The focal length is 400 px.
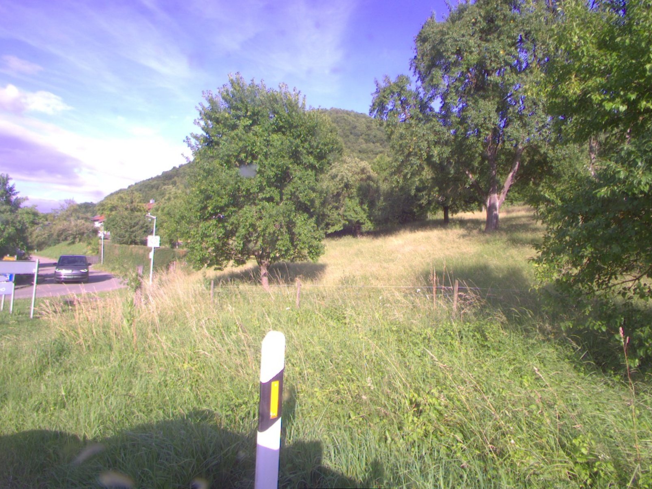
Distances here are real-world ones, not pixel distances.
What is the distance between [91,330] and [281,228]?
291 inches

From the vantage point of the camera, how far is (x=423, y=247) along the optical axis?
78.3 ft

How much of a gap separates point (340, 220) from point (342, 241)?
286 centimetres

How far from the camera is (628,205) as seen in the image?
4.45 meters

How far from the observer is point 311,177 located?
14508 millimetres

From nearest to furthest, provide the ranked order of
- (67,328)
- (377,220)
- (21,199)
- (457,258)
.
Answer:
(67,328)
(457,258)
(21,199)
(377,220)

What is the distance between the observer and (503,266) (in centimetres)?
1486

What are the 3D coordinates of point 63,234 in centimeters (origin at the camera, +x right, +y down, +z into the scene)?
(-4067, -140, 6417)

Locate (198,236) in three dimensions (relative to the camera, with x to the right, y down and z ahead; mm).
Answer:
(-4203, -256, 13428)

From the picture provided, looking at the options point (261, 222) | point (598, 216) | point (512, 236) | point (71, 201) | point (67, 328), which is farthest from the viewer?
point (71, 201)

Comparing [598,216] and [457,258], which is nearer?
[598,216]

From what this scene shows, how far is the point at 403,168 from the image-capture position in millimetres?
28445

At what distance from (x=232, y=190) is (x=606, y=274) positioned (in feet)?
34.3

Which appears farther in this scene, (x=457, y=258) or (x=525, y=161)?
(x=525, y=161)

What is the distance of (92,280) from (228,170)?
2154 cm

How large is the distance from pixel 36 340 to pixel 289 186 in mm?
9399

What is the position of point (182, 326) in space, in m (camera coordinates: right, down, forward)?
(-2.73, 1.50, 7.75)

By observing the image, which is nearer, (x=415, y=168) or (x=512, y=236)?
(x=512, y=236)

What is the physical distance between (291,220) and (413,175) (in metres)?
14.4

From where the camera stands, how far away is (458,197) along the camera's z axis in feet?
99.4

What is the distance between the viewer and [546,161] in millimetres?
27795

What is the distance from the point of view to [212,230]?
1350 cm

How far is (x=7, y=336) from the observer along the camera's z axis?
7573 mm
